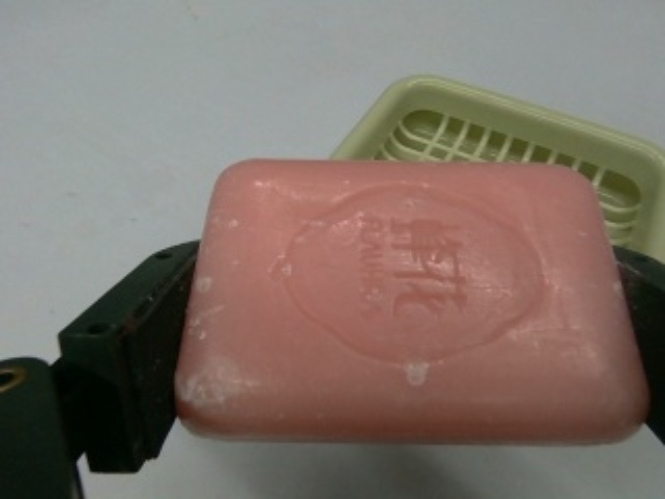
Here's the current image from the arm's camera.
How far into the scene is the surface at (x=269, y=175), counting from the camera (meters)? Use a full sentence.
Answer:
In camera coordinates, the surface at (x=269, y=175) has a depth of 0.086 m.
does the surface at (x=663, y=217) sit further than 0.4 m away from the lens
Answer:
nope
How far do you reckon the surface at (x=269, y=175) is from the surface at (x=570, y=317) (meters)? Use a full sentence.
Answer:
The segment joining the surface at (x=269, y=175) and the surface at (x=570, y=317) has a length of 0.058 m.
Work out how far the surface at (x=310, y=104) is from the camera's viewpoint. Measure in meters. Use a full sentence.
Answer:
The camera sees the surface at (x=310, y=104) at a depth of 0.244 m.
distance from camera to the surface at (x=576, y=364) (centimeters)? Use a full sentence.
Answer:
The surface at (x=576, y=364) is at a depth of 6.6 cm.
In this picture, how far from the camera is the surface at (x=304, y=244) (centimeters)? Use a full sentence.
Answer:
From the viewpoint of this photo, the surface at (x=304, y=244) is 7.8 cm away.
